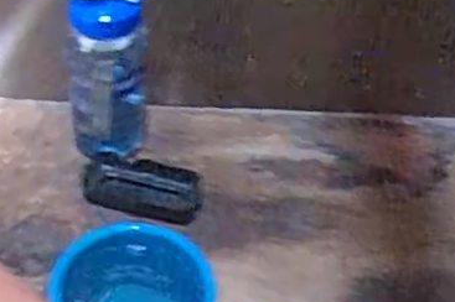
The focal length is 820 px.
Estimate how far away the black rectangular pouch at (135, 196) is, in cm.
81.2
